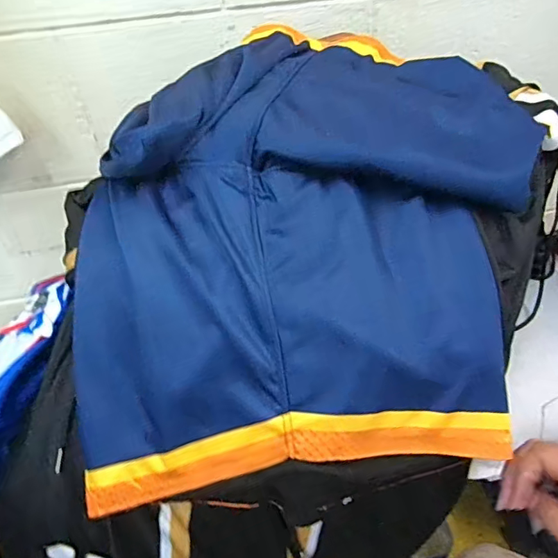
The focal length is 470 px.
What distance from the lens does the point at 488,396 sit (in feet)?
1.084

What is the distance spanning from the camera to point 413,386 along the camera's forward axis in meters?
0.322

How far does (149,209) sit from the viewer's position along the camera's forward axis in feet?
1.136

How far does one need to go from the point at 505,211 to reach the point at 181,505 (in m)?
0.343

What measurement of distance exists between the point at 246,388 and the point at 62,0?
533 mm

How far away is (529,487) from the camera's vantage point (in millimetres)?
320

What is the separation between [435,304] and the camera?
336 millimetres

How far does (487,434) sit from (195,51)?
1.875 feet

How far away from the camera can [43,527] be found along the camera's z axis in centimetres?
41.6

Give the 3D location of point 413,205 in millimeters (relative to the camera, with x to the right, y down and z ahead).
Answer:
(103, -56, 345)

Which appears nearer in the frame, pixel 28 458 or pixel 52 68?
pixel 28 458

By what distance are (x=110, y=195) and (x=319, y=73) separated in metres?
0.192

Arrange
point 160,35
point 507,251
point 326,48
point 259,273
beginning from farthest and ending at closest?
1. point 160,35
2. point 326,48
3. point 507,251
4. point 259,273

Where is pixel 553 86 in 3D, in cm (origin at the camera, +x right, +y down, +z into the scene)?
(44.2, -31.0, 70.9)

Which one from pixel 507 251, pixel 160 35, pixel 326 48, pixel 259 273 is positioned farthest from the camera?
pixel 160 35

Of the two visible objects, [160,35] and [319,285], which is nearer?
[319,285]

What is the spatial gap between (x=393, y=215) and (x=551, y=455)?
0.657ft

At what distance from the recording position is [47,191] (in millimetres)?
718

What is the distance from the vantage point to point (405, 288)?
13.18 inches

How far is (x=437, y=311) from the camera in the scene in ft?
1.099

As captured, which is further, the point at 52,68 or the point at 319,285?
the point at 52,68

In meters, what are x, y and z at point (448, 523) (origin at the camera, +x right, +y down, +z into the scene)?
(0.299, 0.428, 0.806)

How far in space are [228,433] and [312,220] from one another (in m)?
0.159
